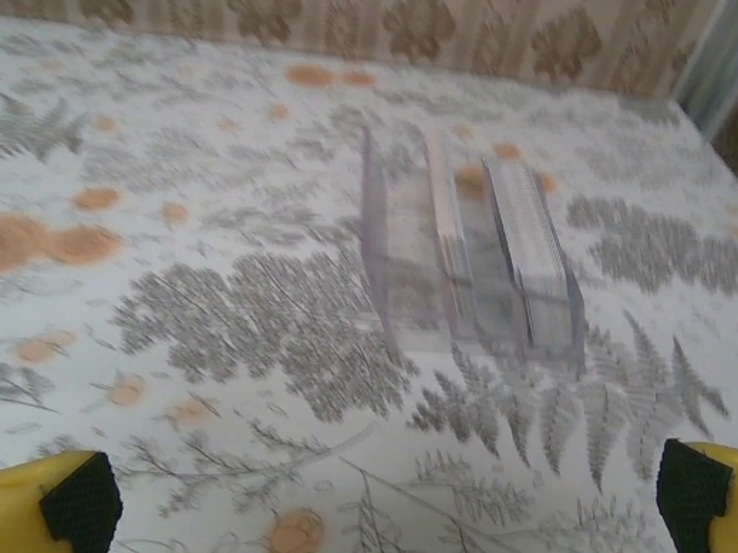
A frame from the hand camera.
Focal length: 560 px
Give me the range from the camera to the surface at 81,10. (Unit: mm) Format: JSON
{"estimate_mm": 499}
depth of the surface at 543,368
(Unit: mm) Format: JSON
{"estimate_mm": 269}
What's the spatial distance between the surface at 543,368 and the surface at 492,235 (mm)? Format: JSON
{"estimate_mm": 87}
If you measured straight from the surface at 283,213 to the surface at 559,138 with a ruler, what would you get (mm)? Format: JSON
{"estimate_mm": 238}
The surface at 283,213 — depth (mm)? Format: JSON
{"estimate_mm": 328}
